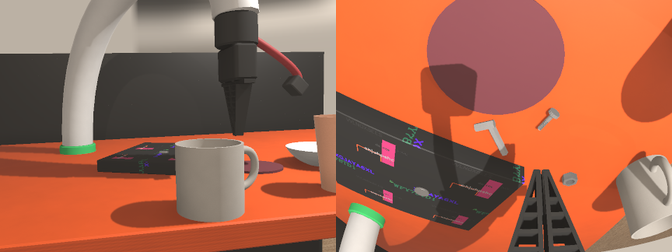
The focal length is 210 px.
The mug at pixel (650, 195) appears at a camera distance of seventeen centimetres.
The range from the camera to the coin at pixel (421, 191) is twenty-three centimetres.
The segment joining the mug at pixel (650, 195) and the bolt at pixel (552, 115) has a length of fourteen centimetres.
The box at pixel (410, 162) has a depth from the camera of nineteen centimetres.
Ranking the nut at pixel (568, 177) and the point at (583, 120) by depth, the farther comes out as the nut at pixel (568, 177).
The bolt at pixel (552, 115) sits sixteen centimetres from the camera.
The depth of the coaster at pixel (496, 54) is thirteen centimetres.
